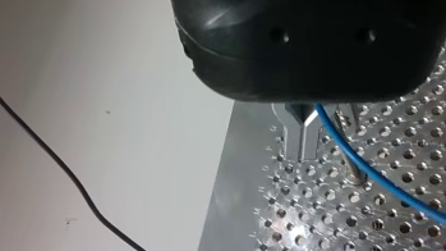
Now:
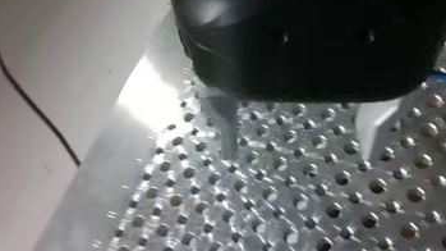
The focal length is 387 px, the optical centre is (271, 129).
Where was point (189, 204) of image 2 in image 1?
out of view
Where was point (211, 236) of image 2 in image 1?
out of view
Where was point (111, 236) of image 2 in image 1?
out of view
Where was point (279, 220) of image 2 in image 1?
out of view
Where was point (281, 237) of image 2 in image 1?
out of view
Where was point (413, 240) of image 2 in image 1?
out of view
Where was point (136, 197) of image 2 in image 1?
out of view
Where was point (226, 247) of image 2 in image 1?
out of view
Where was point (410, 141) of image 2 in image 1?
out of view
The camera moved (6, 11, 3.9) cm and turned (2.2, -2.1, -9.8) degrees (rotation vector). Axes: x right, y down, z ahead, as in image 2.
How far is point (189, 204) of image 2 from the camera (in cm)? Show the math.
Same point in image 1: out of view, so can't triangulate
Depth ≈ 24.4 cm
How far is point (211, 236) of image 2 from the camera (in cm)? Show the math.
Same point in image 1: out of view, so can't triangulate
Depth ≈ 22.9 cm
